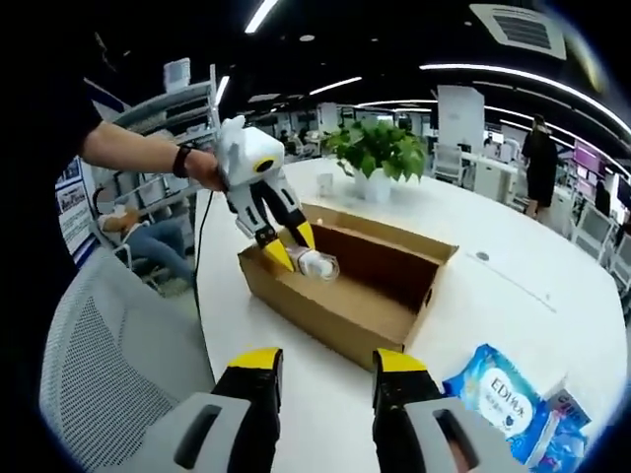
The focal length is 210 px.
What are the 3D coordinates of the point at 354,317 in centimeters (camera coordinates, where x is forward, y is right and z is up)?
(31.4, 4.6, -10.3)

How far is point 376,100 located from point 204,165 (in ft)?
21.19

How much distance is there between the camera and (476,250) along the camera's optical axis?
1.431ft

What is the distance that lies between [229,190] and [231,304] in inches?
8.86

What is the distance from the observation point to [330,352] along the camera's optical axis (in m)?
0.27

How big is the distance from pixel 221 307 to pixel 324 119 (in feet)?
21.17

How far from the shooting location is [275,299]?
314mm

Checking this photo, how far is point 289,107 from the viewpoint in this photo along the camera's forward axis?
499.5 cm

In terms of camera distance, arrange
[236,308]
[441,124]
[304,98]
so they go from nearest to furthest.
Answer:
[236,308], [441,124], [304,98]

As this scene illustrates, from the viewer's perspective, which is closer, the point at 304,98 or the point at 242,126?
the point at 242,126

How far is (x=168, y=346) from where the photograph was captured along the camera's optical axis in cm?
21.4

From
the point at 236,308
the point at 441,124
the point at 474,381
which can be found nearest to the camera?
the point at 474,381

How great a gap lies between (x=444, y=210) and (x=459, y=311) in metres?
0.48

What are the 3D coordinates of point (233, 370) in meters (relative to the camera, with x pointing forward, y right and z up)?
(0.071, -0.038, -0.049)

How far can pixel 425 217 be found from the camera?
60.9cm

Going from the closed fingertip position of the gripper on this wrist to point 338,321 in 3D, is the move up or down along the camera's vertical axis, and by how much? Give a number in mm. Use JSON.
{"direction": "down", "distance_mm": 22}

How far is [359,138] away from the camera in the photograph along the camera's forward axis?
55.1 cm

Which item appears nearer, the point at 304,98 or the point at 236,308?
the point at 236,308

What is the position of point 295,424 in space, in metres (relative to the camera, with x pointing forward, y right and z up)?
(0.182, -0.035, -0.203)

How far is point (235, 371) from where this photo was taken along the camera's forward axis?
0.230 feet

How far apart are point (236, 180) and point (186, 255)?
2.26 meters

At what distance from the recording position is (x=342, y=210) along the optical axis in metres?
0.69

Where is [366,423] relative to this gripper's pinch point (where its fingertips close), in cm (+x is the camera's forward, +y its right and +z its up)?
(5.0, 3.7, -14.3)

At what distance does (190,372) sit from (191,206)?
3156 mm

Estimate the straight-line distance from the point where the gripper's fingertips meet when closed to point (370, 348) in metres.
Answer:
0.10

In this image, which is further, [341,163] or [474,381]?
[341,163]

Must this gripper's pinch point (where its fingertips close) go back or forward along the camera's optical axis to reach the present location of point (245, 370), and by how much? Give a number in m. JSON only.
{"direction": "back", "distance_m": 0.054}
